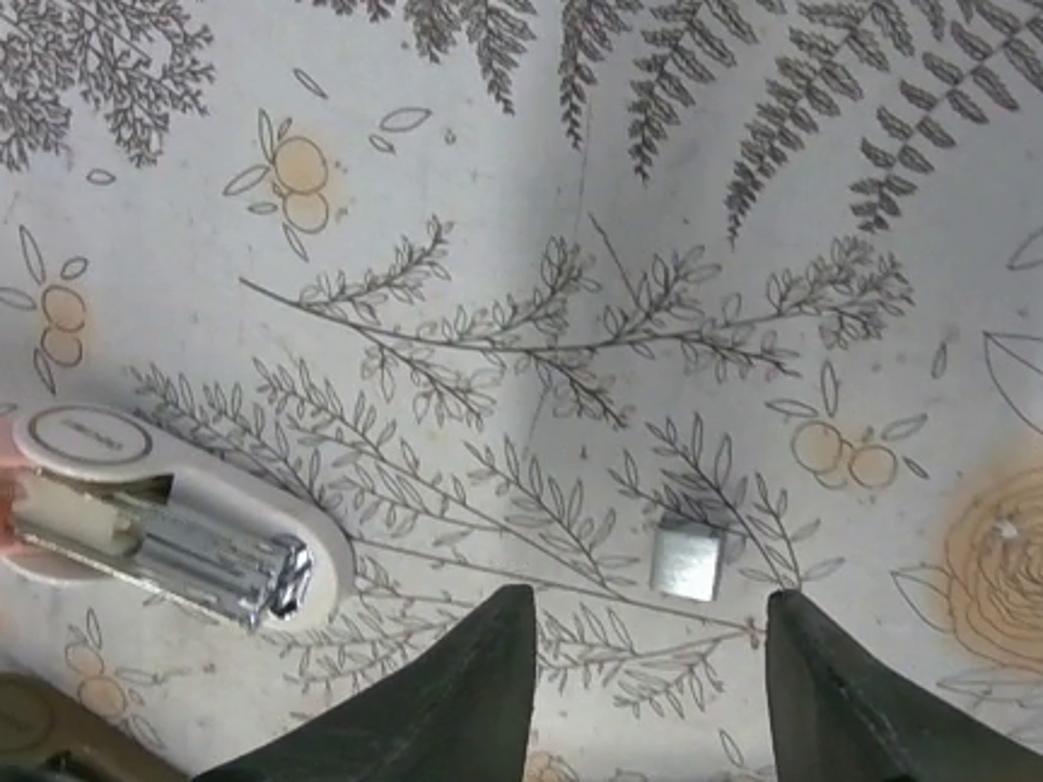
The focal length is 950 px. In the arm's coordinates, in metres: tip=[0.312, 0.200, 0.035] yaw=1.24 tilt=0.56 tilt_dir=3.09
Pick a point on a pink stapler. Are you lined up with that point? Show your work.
Pink stapler: at (73, 491)
Where the gripper would land: (680, 538)
Offset right in the image ≈ -0.111 m
Offset up in the image ≈ 0.010 m
Image right, in the arm's axes = (cos(yaw), sin(yaw)) = (cos(1.24), sin(1.24)) = (0.325, 0.946)
Image up, in the arm's axes = (-sin(yaw), cos(yaw)) = (-0.946, 0.325)
Move = offset right × image right + offset up × image up = -0.111 × (0.325, 0.946) + 0.010 × (-0.946, 0.325) = (-0.046, -0.102) m
New position = tip + move = (0.312, 0.200) + (-0.046, -0.102) = (0.266, 0.098) m
Length of the move = √((-0.046)² + (-0.102)²) = 0.112 m
Lined up (within 0.02 m)? 0.112 ≥ 0.02, so no
